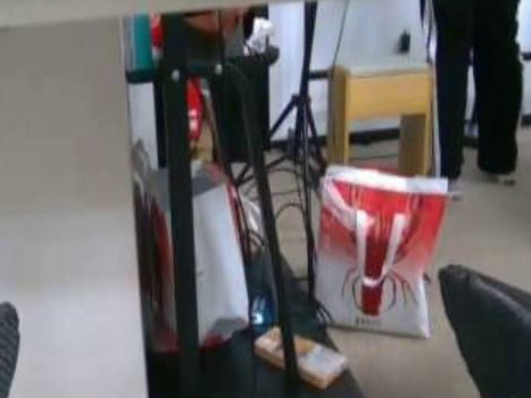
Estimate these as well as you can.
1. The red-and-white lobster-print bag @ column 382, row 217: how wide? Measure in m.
Approximately 0.269 m
